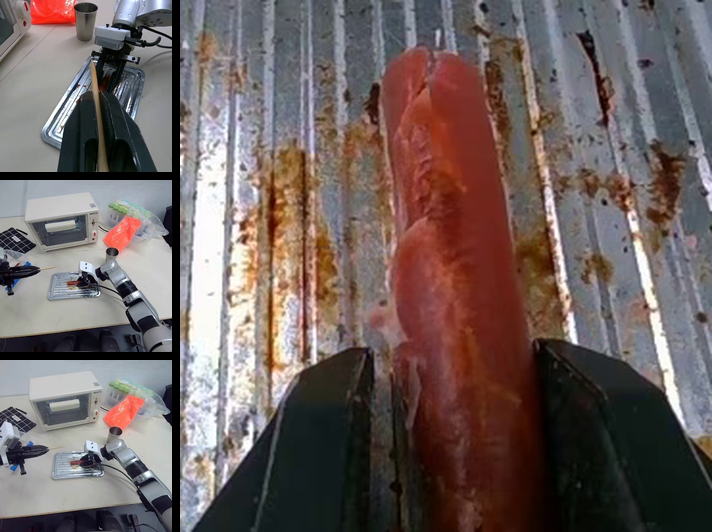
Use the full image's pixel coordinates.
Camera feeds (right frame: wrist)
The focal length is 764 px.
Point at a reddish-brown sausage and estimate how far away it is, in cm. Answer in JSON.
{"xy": [459, 346], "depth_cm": 8.6}
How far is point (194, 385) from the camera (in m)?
0.112
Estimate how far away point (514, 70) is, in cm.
13.4
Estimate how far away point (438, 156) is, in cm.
10.3
